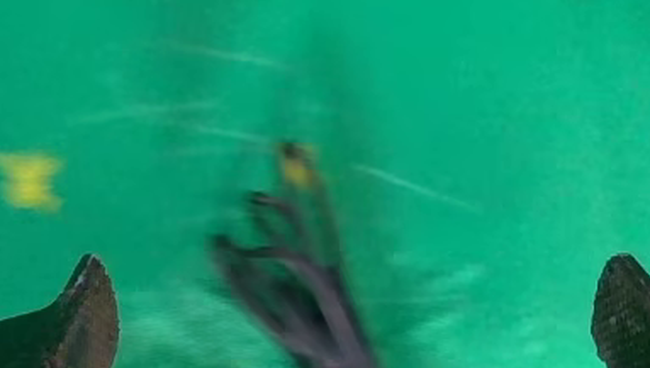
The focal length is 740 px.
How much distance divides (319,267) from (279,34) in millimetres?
63

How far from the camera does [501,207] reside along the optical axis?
212 millimetres

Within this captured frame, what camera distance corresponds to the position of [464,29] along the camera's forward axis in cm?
21.8

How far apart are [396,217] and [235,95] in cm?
5.4

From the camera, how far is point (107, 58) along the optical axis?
18.4 cm

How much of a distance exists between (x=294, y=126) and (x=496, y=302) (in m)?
0.074

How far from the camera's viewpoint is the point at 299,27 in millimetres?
202

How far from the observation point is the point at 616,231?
8.78 inches

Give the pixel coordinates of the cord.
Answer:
[341, 343]

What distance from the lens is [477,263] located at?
206 mm

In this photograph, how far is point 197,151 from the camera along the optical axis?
0.613ft

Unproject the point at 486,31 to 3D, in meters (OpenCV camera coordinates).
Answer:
(0.047, -0.044, 0.221)

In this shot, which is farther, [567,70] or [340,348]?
[567,70]

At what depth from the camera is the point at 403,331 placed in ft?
0.643

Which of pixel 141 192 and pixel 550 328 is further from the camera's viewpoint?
pixel 550 328

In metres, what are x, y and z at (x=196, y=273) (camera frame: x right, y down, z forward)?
(-0.032, 0.022, 0.182)

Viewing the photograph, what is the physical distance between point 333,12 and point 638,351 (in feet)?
0.393
